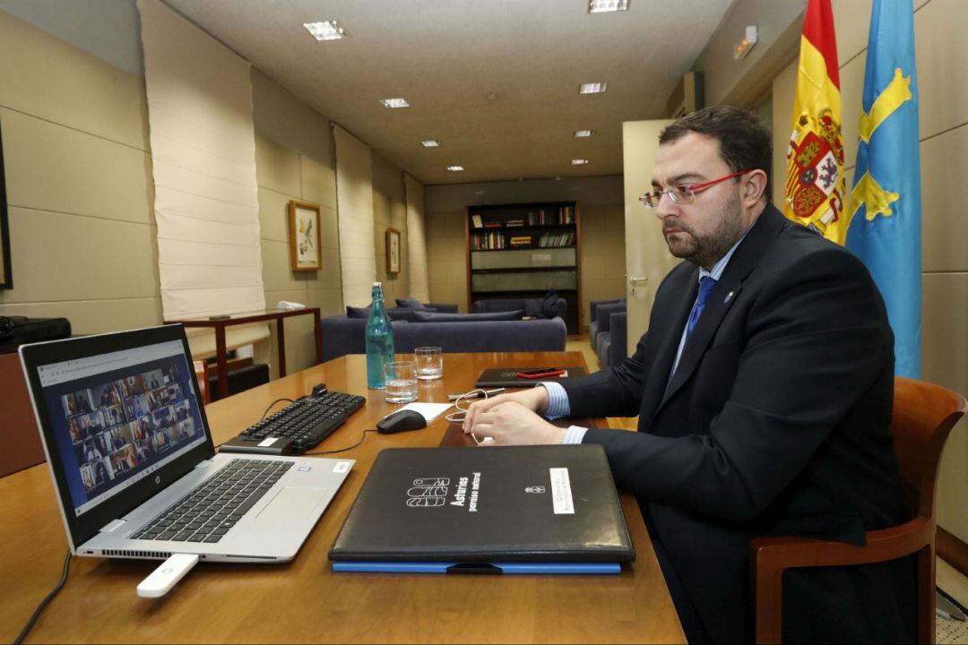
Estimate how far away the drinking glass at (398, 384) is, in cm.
148.4
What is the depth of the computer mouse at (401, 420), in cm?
117.0
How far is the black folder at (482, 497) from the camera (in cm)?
68.2
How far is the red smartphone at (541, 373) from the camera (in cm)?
161.6
